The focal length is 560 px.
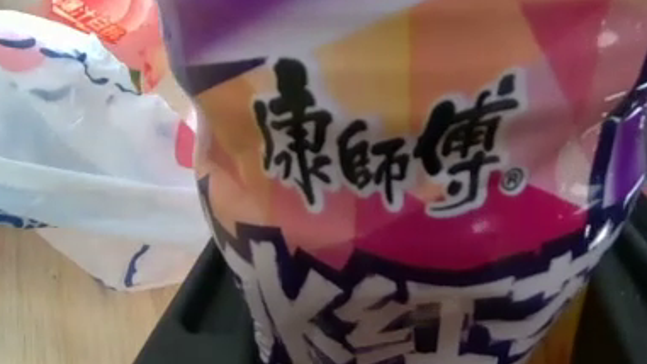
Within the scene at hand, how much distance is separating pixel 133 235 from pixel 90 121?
54 millimetres

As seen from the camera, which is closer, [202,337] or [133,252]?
[202,337]

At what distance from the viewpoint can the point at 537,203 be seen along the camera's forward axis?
0.194 ft

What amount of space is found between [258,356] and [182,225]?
0.484ft

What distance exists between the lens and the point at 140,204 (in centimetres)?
20.1

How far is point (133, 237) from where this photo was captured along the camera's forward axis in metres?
0.210

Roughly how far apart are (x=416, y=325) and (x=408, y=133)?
0.026m

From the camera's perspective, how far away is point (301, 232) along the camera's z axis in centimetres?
6.3

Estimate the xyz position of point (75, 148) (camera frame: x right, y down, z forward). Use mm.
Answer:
(-74, -10, 173)

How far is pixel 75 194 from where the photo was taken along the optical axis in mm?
181

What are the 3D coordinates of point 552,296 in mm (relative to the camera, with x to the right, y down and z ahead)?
(29, 14, 66)

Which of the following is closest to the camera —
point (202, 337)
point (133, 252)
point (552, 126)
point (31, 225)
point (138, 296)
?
point (552, 126)

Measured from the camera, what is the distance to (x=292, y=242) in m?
0.064

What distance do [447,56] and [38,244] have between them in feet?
0.719

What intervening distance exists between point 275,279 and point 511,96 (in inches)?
1.38

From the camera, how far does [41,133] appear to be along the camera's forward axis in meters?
0.163

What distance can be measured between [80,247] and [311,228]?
0.185 metres

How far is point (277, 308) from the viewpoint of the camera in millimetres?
71

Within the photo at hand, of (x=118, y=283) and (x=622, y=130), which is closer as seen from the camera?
(x=622, y=130)

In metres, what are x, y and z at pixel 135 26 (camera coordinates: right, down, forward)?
(-0.092, -0.077, 0.281)

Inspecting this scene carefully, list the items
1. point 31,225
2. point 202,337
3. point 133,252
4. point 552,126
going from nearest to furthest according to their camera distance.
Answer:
point 552,126
point 202,337
point 31,225
point 133,252

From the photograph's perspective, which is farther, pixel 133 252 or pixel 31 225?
pixel 133 252

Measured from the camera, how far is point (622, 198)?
0.063 metres
